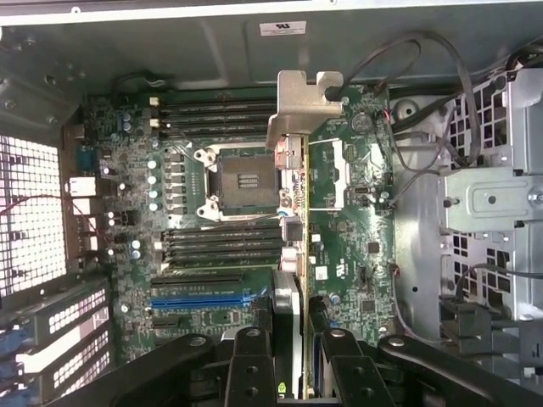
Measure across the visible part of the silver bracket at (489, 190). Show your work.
Physical size: about 4.8 cm
Endpoints: (489, 168), (491, 231)
Apparent size = sqrt((491 - 489)^2 + (231 - 168)^2) = 63 px
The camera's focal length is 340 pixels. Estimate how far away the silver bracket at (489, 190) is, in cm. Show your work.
Distance = focal length * physical size / apparent size = 340 * 4.8 / 63 = 25.9 cm
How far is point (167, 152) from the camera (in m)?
0.328
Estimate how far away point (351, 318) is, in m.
0.334
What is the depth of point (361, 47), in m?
0.250
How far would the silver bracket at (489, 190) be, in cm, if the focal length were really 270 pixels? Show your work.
Distance = focal length * physical size / apparent size = 270 * 4.8 / 63 = 20.6 cm
